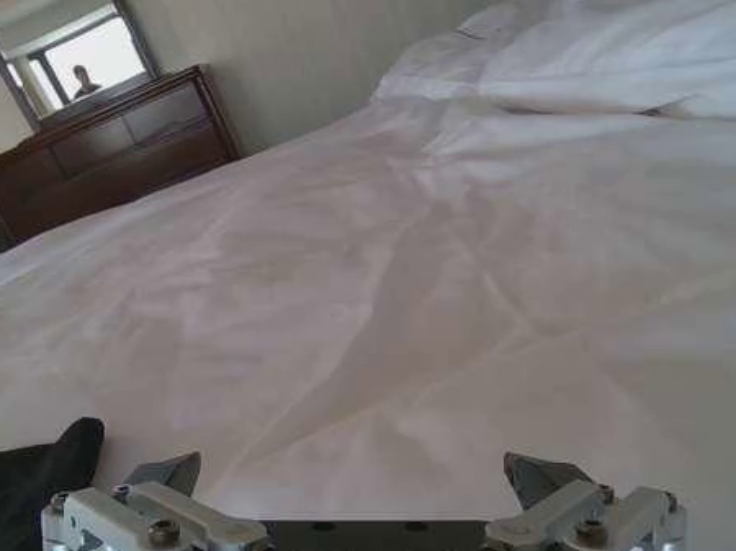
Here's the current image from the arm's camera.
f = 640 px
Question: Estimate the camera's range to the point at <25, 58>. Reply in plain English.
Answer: The camera is 3.0 m from the point at <25, 58>.

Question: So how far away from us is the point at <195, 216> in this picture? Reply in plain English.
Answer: Depth: 1.0 m.

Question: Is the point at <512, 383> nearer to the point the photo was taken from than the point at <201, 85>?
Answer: yes

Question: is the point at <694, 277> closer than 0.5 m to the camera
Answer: yes

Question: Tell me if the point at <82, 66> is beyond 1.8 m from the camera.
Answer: yes

